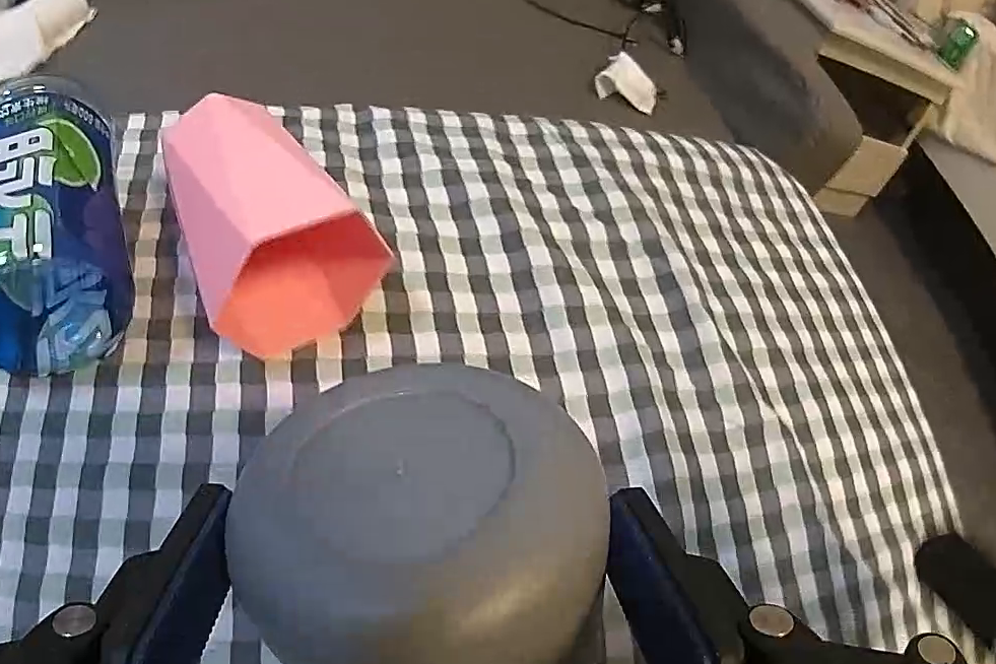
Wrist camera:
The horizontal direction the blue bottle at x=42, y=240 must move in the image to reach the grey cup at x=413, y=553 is right.
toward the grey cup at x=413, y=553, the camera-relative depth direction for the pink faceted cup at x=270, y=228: closer
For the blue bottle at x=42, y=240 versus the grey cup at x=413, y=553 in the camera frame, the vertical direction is up.
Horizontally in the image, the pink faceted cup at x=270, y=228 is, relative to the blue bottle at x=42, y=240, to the right.
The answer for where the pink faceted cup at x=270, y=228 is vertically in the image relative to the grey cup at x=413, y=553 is up.
